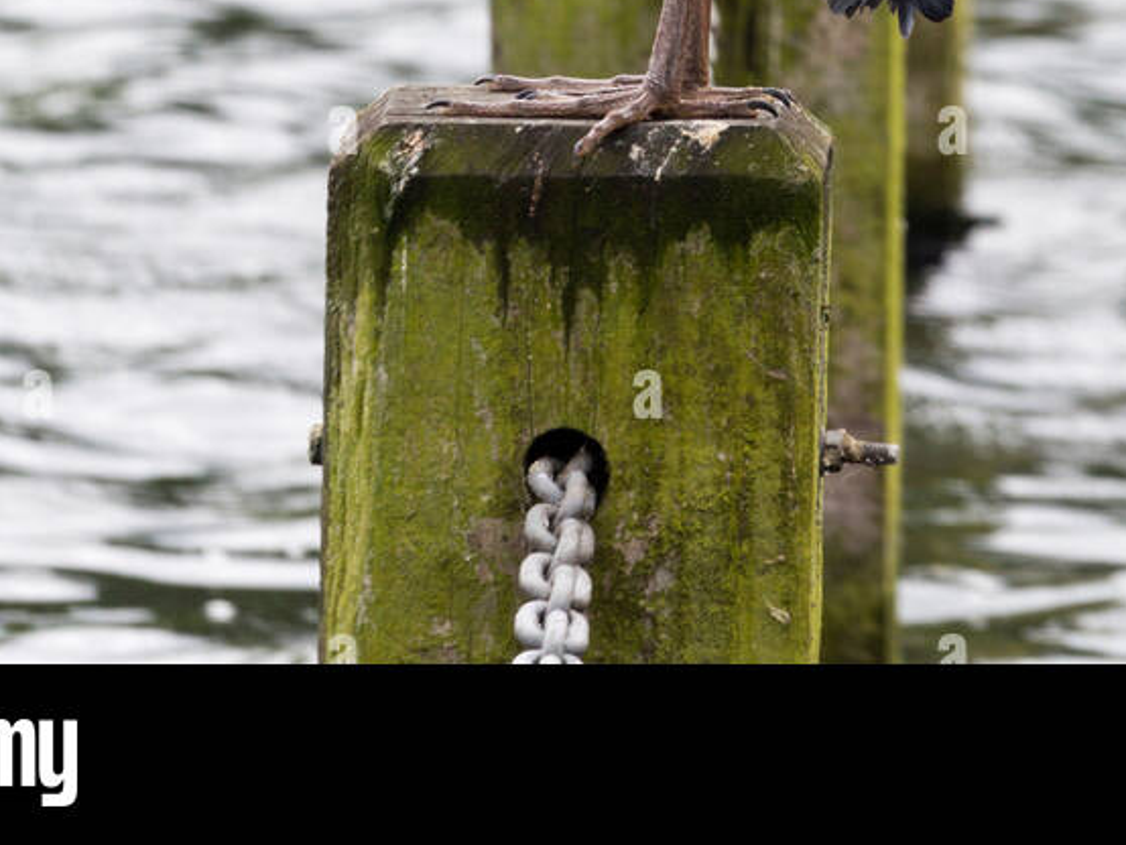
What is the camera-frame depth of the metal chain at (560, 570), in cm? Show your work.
Opposite edges: (564, 461), (549, 666)
True span across the view ≈ 14.3 cm
Apparent span = sqrt((564 - 549)^2 + (666 - 461)^2) = 206 px
Focal length ≈ 9600 px
Depth = focal length * true span / apparent span = 9600 * 14.3 / 206 = 666.4 cm
